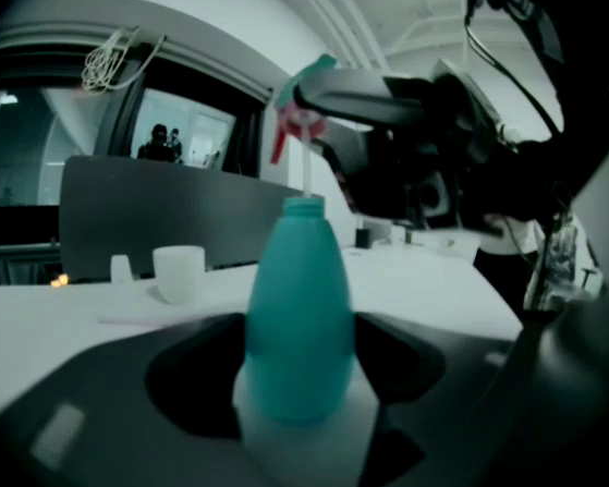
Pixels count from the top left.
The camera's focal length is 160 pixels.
Calculate the distance from the teal spray bottle near 301,325 to the point at 255,114. It may not be in the frame, in which case answer "none".
Answer: 1.173 m
